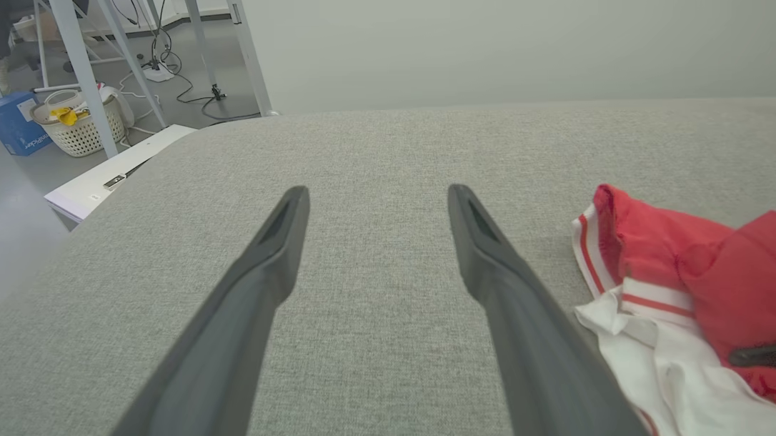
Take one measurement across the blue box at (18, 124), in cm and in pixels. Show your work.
Actual size ≈ 18.7 cm
Opposite edges: (4, 96), (32, 152)
Size in pixels = √((32 − 4)² + (152 − 96)²) = 63 px
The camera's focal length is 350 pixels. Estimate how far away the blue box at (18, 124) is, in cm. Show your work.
Distance = focal length × actual size / size in pixels = 350 × 18.7 / 63 = 103.9 cm
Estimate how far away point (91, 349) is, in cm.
19.2
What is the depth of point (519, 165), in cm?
27.6
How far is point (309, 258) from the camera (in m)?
0.22
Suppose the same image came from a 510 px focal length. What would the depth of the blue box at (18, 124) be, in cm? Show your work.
Distance = focal length × actual size / size in pixels = 510 × 18.7 / 63 = 151.4 cm
